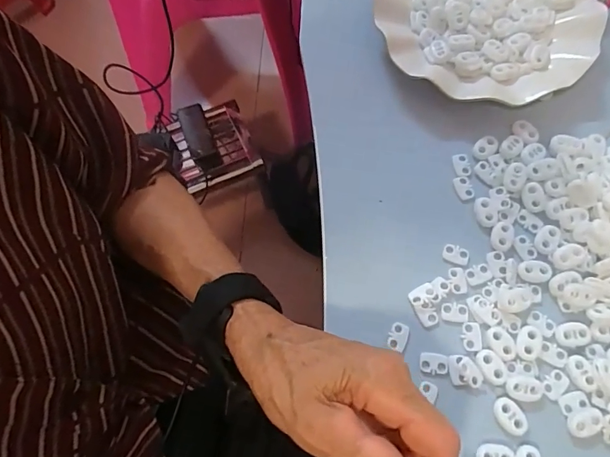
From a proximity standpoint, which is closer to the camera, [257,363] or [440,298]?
[257,363]

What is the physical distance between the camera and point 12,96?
237mm

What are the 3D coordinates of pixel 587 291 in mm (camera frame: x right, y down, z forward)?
(186, 42, 270)

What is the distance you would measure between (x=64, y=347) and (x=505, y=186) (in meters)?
0.313

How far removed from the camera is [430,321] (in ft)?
0.913

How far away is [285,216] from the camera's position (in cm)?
112.0

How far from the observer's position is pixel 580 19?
329 mm

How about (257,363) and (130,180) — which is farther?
(130,180)

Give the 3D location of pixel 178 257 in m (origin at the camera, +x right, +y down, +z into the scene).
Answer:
(-0.086, 0.020, 0.296)

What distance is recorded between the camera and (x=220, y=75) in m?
1.400

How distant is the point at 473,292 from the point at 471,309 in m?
0.012

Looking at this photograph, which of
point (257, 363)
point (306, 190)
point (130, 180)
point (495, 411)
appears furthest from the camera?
point (306, 190)

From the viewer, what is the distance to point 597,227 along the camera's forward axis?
276 millimetres

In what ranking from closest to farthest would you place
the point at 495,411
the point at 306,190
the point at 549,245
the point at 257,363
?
the point at 257,363 → the point at 495,411 → the point at 549,245 → the point at 306,190

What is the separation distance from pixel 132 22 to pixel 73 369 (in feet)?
3.515

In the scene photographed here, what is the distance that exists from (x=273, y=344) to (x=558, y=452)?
0.184 meters

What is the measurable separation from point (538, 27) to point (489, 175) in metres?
0.139

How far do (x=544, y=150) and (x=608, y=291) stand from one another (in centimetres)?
10.9

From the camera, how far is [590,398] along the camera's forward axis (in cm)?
25.5

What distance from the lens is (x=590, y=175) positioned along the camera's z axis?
29.0cm

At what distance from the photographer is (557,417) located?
25.4 centimetres

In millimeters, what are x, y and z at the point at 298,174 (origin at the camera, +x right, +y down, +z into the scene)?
(-16, -138, 1078)

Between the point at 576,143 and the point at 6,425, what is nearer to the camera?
the point at 6,425
